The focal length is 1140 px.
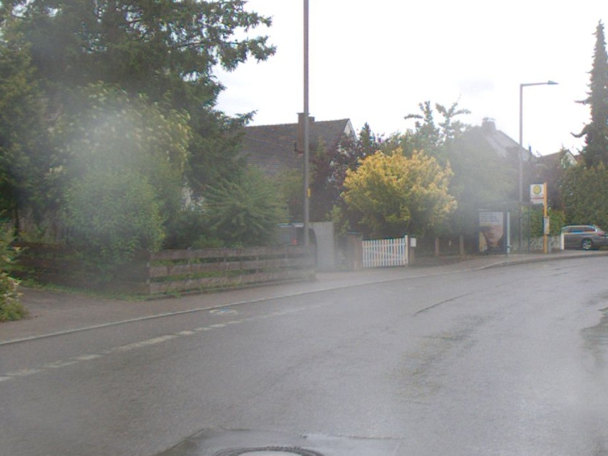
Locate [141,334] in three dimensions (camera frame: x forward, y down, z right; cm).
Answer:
(1568, 138, -220)

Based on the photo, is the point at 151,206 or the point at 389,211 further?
the point at 389,211

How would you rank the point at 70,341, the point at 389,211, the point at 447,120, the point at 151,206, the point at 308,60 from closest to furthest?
1. the point at 70,341
2. the point at 151,206
3. the point at 308,60
4. the point at 389,211
5. the point at 447,120

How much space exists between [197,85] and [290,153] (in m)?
41.3

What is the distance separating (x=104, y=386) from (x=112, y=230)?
38.0 ft

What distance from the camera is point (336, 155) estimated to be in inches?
2300

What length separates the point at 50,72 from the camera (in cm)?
3061

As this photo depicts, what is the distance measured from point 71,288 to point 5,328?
746 cm

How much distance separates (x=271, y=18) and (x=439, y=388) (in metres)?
22.6

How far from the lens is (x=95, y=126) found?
2602 cm

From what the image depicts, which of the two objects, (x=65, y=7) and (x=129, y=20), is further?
(x=129, y=20)

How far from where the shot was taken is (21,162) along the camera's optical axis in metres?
25.7

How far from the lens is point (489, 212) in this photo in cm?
5165

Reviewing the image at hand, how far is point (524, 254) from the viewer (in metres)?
52.6

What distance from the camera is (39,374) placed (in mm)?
11517

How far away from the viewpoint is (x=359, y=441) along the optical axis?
8101 millimetres

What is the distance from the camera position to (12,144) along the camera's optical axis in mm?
26359

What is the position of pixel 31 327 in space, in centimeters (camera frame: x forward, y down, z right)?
(1591, 130, -371)

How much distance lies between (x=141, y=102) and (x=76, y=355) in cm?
1495

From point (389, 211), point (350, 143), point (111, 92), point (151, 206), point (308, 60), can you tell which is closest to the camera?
point (151, 206)

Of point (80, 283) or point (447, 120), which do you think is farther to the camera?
point (447, 120)

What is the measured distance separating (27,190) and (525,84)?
35.2 m

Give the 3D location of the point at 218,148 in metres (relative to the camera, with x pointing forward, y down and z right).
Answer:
(29.65, -1.95, -2.18)
